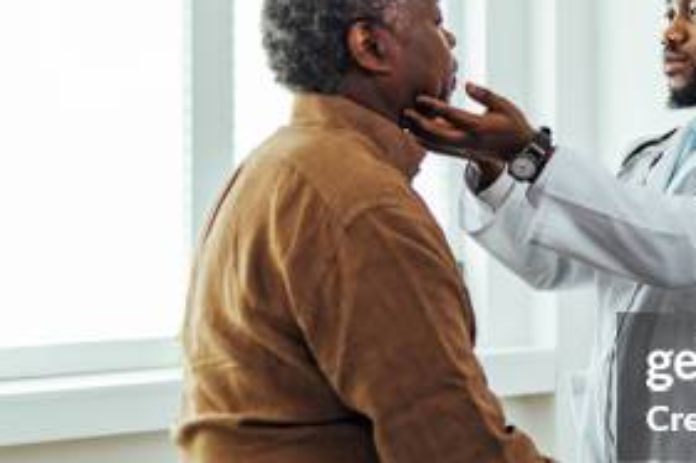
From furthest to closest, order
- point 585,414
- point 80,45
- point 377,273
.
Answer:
1. point 80,45
2. point 585,414
3. point 377,273

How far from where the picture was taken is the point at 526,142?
181 cm

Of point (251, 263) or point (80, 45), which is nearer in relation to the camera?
point (251, 263)

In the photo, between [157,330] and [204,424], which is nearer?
[204,424]

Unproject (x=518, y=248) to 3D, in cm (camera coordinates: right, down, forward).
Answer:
(24, 2, 193)

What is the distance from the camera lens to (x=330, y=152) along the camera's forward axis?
151 cm

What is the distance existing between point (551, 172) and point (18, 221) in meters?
1.71

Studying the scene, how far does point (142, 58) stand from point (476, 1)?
867mm

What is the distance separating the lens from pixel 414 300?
1443 mm

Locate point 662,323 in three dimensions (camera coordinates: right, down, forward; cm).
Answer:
(45, 13, 199)

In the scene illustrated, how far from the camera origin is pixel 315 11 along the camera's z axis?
161cm

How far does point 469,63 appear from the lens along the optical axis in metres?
3.62

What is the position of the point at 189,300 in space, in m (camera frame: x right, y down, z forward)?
(-0.18, 0.08, 1.67)

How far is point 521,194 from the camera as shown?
5.97 ft

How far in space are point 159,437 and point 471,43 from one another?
4.17 ft

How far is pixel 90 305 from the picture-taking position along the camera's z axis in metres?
3.27

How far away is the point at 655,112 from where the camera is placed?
3.27m

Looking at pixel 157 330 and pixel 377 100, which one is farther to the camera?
pixel 157 330

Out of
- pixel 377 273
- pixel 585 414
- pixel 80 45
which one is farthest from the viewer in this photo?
pixel 80 45

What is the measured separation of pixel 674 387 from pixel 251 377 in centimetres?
68

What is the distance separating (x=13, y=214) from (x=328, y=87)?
5.66 feet

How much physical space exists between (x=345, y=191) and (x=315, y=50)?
0.23 m

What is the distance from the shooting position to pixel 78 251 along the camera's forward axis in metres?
3.26
